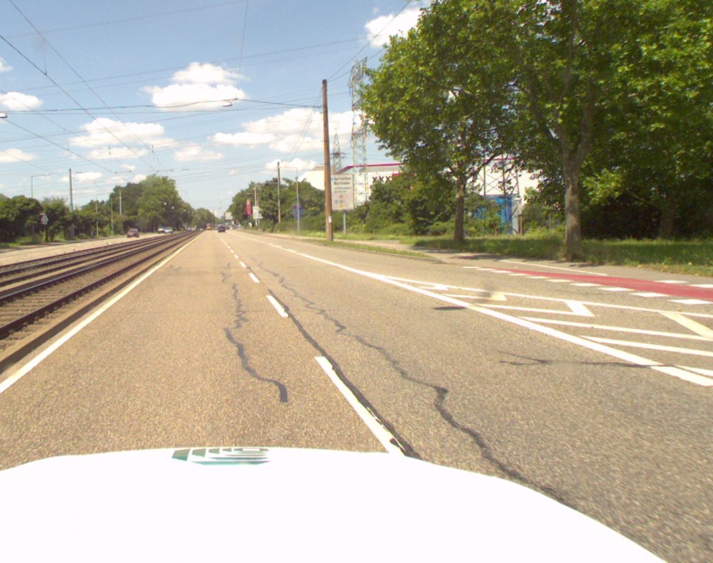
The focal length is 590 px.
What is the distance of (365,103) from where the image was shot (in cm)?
3092

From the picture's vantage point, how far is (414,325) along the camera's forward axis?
9.28 metres

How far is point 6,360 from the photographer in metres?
5.81

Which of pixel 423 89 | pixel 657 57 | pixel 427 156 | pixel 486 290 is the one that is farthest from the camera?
pixel 427 156

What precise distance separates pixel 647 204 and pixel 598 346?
3779 cm

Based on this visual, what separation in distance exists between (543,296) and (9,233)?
65.1 metres

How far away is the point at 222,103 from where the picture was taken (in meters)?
33.6

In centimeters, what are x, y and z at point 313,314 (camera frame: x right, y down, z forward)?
(-82, 54, 1029)

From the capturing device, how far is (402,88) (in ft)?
79.5

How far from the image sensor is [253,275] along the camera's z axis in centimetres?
1771

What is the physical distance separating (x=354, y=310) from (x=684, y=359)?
15.6 ft

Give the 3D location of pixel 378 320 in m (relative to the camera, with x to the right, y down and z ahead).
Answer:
(0.23, 0.58, 9.63)

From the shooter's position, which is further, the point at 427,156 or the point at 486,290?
the point at 427,156

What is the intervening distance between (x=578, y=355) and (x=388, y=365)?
219cm

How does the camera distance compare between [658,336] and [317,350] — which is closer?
[317,350]

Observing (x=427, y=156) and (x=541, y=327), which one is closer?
(x=541, y=327)

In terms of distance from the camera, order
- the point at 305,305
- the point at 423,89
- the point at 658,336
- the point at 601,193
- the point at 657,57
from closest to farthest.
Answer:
the point at 658,336 → the point at 305,305 → the point at 657,57 → the point at 423,89 → the point at 601,193

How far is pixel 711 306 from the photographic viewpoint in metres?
11.6

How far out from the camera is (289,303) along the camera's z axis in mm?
11538

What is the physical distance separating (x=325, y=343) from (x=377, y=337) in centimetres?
77

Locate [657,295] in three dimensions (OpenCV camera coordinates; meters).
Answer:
(5.49, 0.18, 13.23)

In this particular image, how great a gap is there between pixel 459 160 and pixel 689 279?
16360mm

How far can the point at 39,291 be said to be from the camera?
47.7 feet
